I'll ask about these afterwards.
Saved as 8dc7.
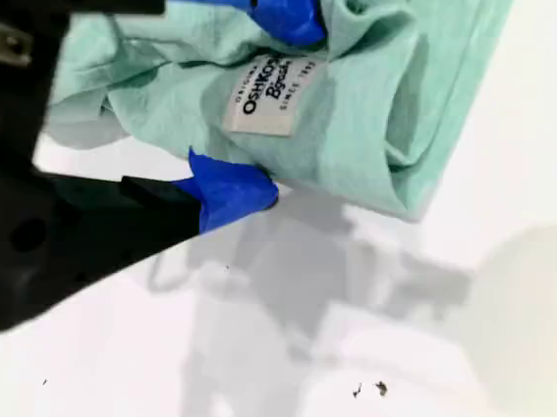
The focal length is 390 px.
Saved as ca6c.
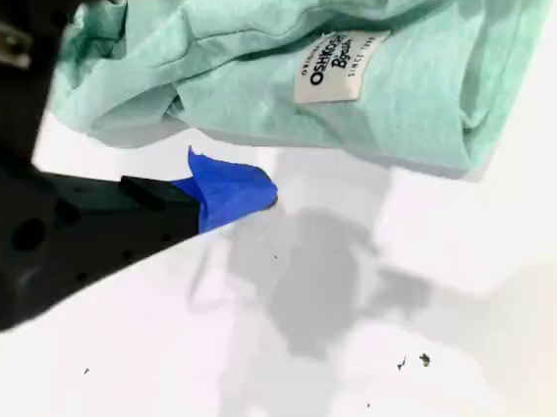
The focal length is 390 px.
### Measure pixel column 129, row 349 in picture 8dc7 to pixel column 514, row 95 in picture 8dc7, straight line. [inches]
6.1 inches

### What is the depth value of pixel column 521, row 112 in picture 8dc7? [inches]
2.7 inches

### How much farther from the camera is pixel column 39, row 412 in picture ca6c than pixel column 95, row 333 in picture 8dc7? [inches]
2.8 inches

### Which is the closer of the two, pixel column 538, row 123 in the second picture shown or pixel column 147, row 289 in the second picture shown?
Pixel column 538, row 123 in the second picture shown

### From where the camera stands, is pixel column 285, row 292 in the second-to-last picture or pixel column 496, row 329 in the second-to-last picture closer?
Pixel column 496, row 329 in the second-to-last picture

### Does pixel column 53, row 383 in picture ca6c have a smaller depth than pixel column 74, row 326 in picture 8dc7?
No

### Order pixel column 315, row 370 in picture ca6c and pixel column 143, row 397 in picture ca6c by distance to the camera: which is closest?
Pixel column 315, row 370 in picture ca6c

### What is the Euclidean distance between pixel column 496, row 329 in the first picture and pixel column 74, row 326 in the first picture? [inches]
7.2 inches

